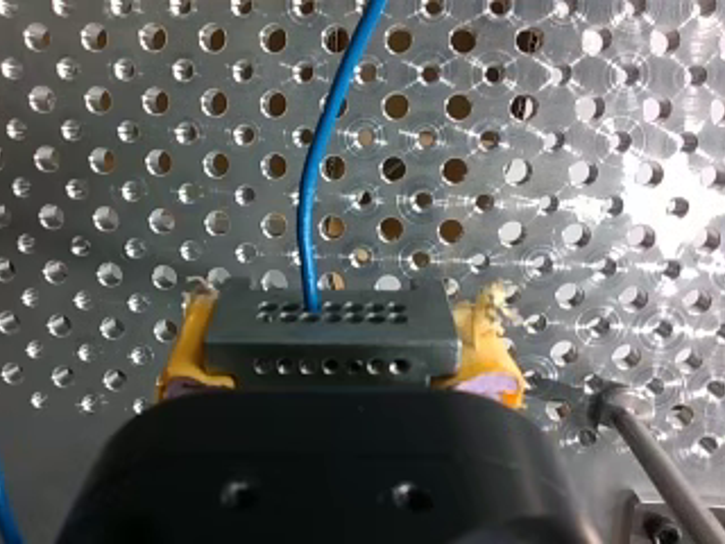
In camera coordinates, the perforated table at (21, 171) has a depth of 23.8 centimetres.
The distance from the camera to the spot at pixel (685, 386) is 23.7 centimetres.
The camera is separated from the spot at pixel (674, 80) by 21.6 centimetres.
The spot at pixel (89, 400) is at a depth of 25.6 centimetres.
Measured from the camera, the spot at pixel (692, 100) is 21.7 centimetres away.
